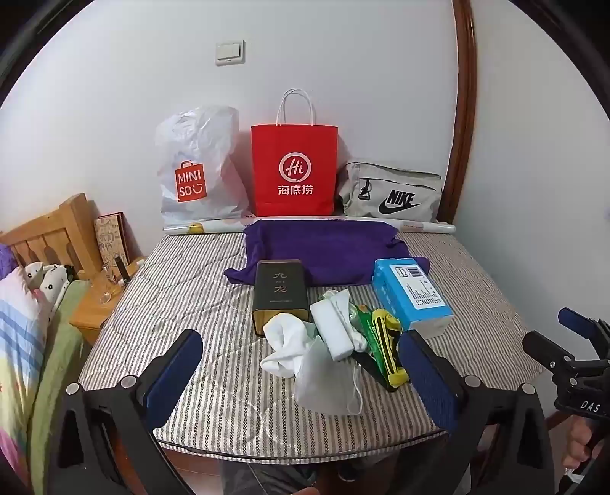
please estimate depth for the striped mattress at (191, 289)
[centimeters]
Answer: 42.5 cm
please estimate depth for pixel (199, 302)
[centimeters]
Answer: 39.9 cm
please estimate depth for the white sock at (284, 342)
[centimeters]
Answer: 28.4 cm
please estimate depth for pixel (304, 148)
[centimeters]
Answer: 56.3 cm
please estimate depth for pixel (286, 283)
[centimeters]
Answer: 35.4 cm
